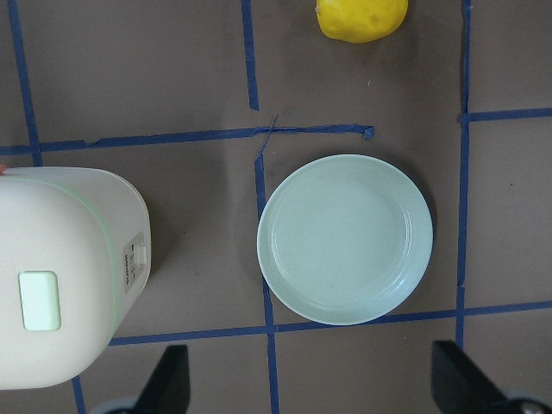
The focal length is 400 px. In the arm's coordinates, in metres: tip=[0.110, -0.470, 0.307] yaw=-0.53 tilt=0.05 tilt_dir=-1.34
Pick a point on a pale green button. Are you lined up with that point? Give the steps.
Pale green button: at (37, 285)
Spot straight below the gripper: (280, 224)
Error right in the image ≈ -0.178 m
Error up in the image ≈ -0.009 m
Image right, in the arm's axes = (cos(yaw), sin(yaw)) = (cos(-0.53), sin(-0.53)) = (0.863, -0.506)
Image up, in the arm's axes = (-sin(yaw), cos(yaw)) = (0.506, 0.863)
Move = error right × image right + error up × image up = -0.178 × (0.863, -0.506) + (-0.009) × (0.506, 0.863) = (-0.158, 0.082) m
Target = tip + move = (0.110, -0.470) + (-0.158, 0.082) = (-0.048, -0.388) m
Length of the move = √((-0.158)² + 0.082²) = 0.178 m
Lined up (within 0.02 m)? 0.178 ≥ 0.02, so no
